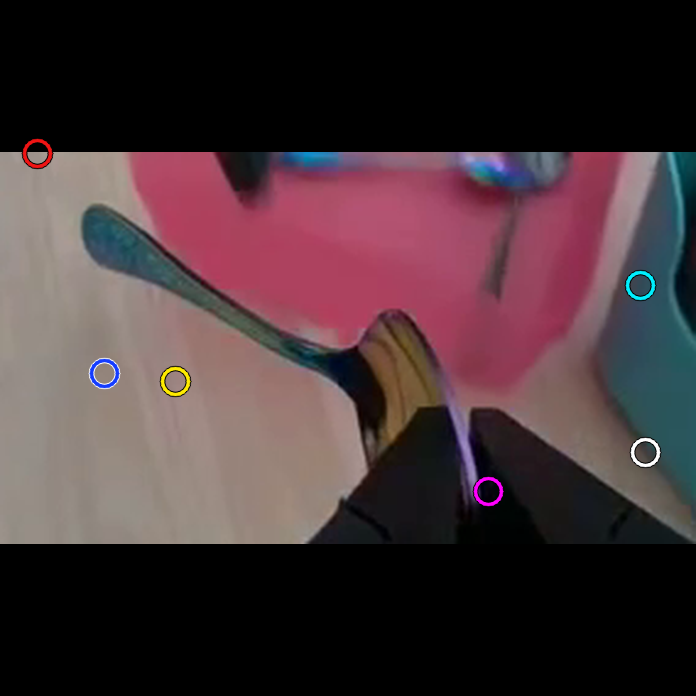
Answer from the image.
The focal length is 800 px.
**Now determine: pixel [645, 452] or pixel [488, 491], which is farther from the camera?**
pixel [645, 452]

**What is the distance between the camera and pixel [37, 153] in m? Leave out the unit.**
0.380

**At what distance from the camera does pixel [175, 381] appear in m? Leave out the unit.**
0.321

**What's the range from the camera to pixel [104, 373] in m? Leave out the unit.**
0.318

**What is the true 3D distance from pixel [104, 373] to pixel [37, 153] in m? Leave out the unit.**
0.131

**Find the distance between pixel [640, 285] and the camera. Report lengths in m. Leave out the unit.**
0.288

